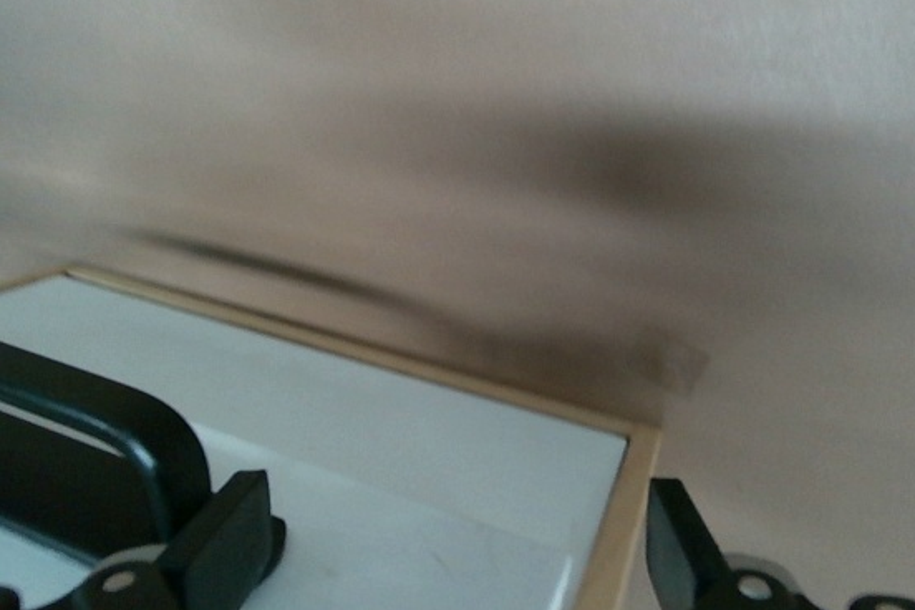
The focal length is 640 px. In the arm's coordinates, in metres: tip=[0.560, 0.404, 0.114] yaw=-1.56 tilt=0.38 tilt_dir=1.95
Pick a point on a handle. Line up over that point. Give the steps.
Handle: pixel (123, 428)
Going straight down, the gripper lands at: (573, 334)
Gap right in the picture ≈ -0.070 m
Gap up in the picture ≈ 0.024 m (measured parallel to the ground, though from here the point appears below the landing spot)
Picture right, in the arm's axes = (cos(yaw), sin(yaw)) = (cos(-1.56), sin(-1.56)) = (0.011, -1.000)
Picture up, in the arm's axes = (-sin(yaw), cos(yaw)) = (1.000, 0.011)
Move = gap right × picture right + gap up × picture up = -0.070 × (0.011, -1.000) + 0.024 × (1.000, 0.011) = (0.023, 0.070) m
Goal = tip + move = (0.560, 0.404) + (0.023, 0.070) = (0.583, 0.474) m
Length of the move = √(0.023² + 0.070²) = 0.074 m
Lined up already (within 0.02 m)? 0.074 ≥ 0.02, so no
